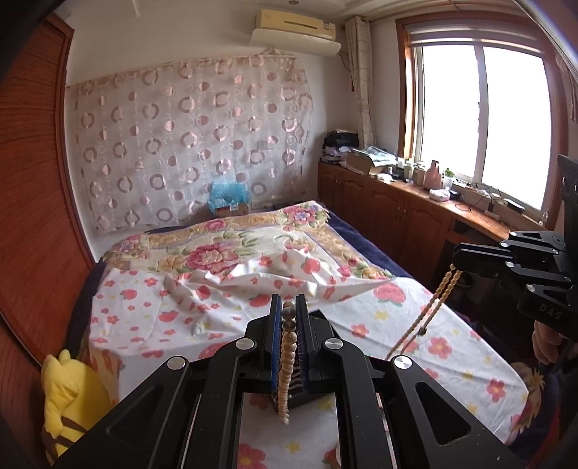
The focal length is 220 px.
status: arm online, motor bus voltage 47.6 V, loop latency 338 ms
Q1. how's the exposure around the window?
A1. blown out to white

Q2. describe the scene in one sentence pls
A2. A bedroom with a floral-covered bed, a wooden cabinet with clutter on top along the window wall, an air conditioner up high, and black robot gripper parts in the foreground.

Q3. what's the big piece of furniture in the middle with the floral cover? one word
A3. bed

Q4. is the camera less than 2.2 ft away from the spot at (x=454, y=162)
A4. No.

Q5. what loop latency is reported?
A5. 338 ms

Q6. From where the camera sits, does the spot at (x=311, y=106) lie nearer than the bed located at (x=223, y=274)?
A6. No.

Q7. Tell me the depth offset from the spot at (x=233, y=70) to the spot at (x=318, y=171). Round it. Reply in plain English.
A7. By about 3 ft.

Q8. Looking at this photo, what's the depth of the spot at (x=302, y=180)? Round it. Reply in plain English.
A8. The spot at (x=302, y=180) sits about 7 ft away.

